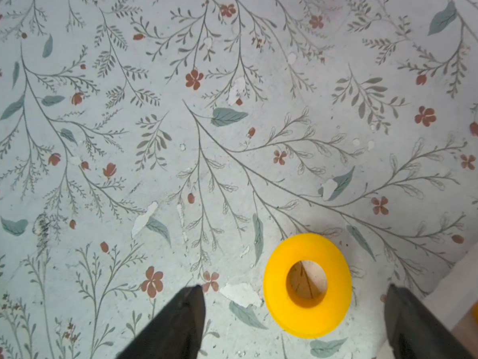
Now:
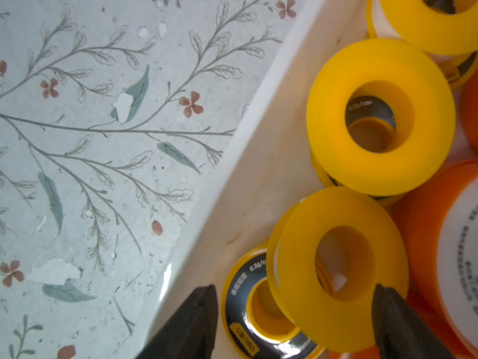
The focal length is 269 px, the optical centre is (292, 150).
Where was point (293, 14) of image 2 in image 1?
[472, 168]
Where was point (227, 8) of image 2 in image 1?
[422, 146]
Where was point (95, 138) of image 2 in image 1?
[302, 204]
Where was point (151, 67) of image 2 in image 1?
[356, 168]
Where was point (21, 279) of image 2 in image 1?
[215, 289]
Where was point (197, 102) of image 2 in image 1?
[385, 205]
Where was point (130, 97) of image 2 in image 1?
[335, 184]
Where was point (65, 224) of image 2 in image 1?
[261, 259]
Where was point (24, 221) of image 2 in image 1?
[232, 245]
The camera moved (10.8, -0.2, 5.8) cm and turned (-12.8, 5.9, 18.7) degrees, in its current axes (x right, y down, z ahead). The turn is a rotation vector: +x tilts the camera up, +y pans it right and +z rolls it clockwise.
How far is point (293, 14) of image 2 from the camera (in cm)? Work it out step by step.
Same point in image 1: (472, 168)
Lens distortion: small, but non-square pixels can throw off triangulation
Depth by eye ≈ 15.9 cm
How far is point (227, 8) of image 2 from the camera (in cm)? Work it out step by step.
Same point in image 1: (422, 146)
Lens distortion: small, but non-square pixels can throw off triangulation
Depth by eye ≈ 16.0 cm
